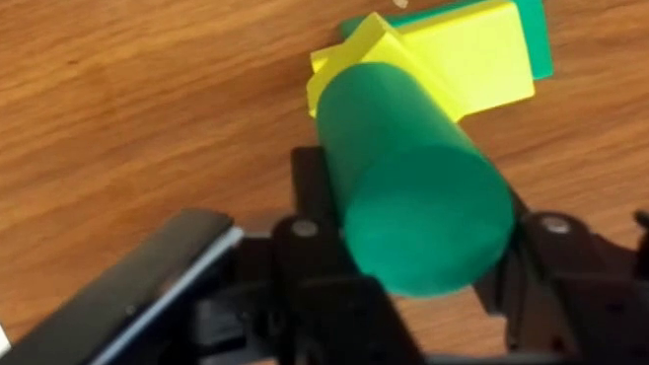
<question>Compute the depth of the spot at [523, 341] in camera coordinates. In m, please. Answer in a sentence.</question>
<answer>The estimated depth of the spot at [523, 341] from the camera is 0.132 metres.</answer>
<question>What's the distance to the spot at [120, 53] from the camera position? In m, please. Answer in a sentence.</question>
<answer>Measured from the camera, the spot at [120, 53] is 0.241 metres away.</answer>
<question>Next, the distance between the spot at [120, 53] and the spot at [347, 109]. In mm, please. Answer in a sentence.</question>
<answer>Taking depth into account, the spot at [120, 53] and the spot at [347, 109] are 113 millimetres apart.</answer>
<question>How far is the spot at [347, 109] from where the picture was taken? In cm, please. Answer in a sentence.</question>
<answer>The spot at [347, 109] sits 16.1 centimetres from the camera.</answer>
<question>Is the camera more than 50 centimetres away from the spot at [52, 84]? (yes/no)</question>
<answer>No.</answer>
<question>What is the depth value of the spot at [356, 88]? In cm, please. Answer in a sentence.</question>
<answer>Along the camera's viewing axis, the spot at [356, 88] is 16.8 centimetres out.</answer>
